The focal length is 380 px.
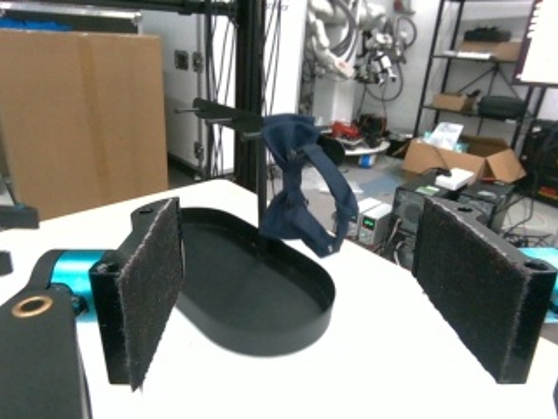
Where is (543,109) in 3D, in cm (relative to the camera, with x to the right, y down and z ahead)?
(180.3, -68.7, 267.1)

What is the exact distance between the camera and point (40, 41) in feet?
4.984

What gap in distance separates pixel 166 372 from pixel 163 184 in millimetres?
1922

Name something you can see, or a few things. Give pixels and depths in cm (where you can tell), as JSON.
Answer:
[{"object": "bow tie", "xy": [295, 205]}, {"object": "tray", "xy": [274, 337], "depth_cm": 34.3}]

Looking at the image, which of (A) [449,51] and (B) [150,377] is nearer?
(B) [150,377]

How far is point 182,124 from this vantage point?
2423 mm

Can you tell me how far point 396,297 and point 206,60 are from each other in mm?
1138

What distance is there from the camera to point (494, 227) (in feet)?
5.522

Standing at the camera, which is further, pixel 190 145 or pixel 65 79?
pixel 190 145

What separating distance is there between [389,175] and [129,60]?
1941 mm

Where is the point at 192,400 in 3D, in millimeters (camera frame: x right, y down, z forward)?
(-71, 156, 305)

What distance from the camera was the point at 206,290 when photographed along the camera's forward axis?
0.437m

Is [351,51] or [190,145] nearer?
[190,145]

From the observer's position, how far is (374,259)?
0.530 metres

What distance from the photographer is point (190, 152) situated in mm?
2438

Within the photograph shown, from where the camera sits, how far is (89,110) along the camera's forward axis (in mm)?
1751

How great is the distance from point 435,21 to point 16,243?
11.056ft

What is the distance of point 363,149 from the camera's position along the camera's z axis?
9.882ft
